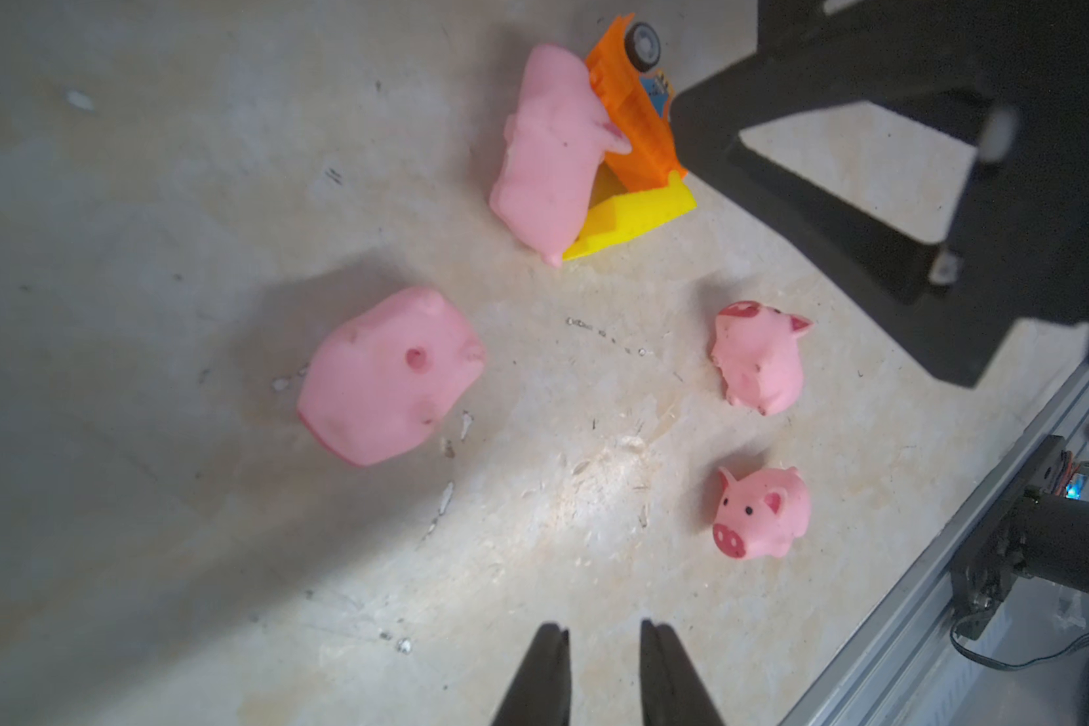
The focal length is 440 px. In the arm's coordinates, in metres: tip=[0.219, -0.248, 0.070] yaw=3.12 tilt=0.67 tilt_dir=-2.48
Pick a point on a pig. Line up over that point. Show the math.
Pig: at (396, 364)
Going straight down, the gripper lands at: (498, 535)
Gap right in the image ≈ -0.032 m
Gap up in the image ≈ 0.052 m
Image right, in the arm's axes = (cos(yaw), sin(yaw)) = (cos(3.12), sin(3.12)) = (-1.000, 0.022)
Image up, in the arm's axes = (-sin(yaw), cos(yaw)) = (-0.022, -1.000)
Move = gap right × image right + gap up × image up = -0.032 × (-1.000, 0.022) + 0.052 × (-0.022, -1.000) = (0.031, -0.053) m
New position = tip + move = (0.219, -0.248) + (0.031, -0.053) = (0.250, -0.301) m
Length of the move = √(0.031² + (-0.053)²) = 0.061 m
Already lined up (within 0.02 m)? 0.061 ≥ 0.02, so no
